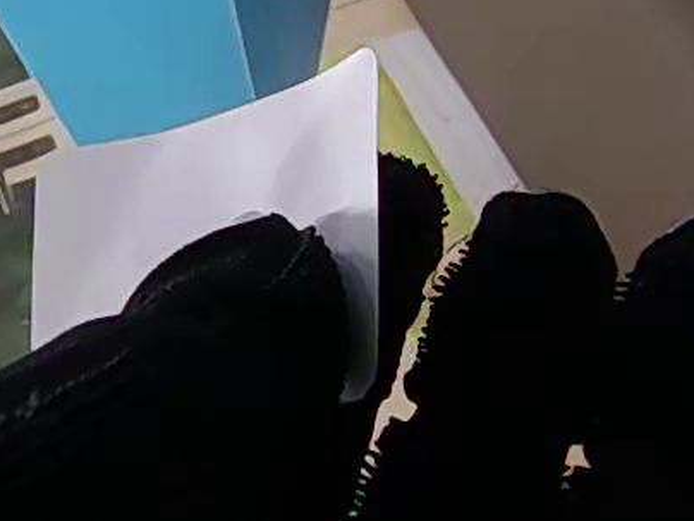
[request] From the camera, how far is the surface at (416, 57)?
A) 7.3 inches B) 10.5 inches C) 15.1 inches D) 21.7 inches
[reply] D
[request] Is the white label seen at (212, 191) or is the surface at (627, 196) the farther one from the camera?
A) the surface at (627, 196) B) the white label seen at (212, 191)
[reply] A
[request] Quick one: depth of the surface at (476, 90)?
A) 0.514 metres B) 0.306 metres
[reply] A
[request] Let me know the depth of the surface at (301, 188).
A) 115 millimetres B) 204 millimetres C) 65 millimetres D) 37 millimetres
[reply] A
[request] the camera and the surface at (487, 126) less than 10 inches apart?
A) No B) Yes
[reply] A
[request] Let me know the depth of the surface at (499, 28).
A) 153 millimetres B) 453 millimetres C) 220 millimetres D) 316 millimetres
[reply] B
